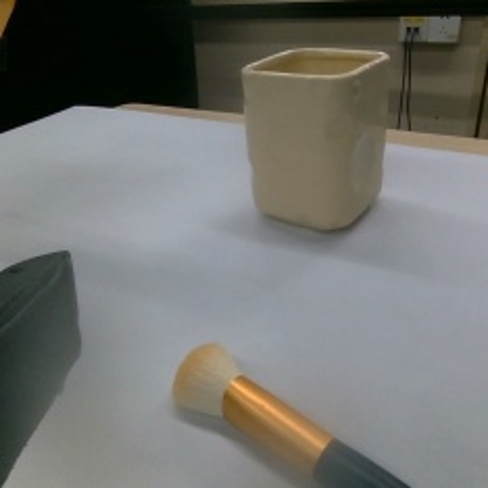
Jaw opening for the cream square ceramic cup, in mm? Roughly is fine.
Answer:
96 mm.
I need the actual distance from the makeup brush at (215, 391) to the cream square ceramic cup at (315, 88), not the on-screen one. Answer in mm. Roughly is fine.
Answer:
177 mm.
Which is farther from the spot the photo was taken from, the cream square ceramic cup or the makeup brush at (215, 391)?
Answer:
The cream square ceramic cup.
